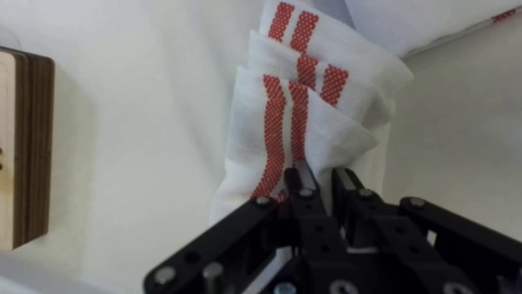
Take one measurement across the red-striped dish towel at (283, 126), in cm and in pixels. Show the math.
Physical size ≈ 7.2 cm
Edges: (232, 100), (353, 162)
Size in pixels = √((353 − 232)² + (162 − 100)²) = 136 px
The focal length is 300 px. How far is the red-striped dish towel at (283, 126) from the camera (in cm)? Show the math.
Depth = focal length × physical size ÷ size in pixels = 300 × 7.2 ÷ 136 = 15.9 cm
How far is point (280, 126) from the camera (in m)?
0.158
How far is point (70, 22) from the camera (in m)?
0.216
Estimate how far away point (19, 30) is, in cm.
22.7
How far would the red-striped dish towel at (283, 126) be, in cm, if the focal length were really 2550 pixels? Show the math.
Depth = focal length × physical size ÷ size in pixels = 2550 × 7.2 ÷ 136 = 135.0 cm
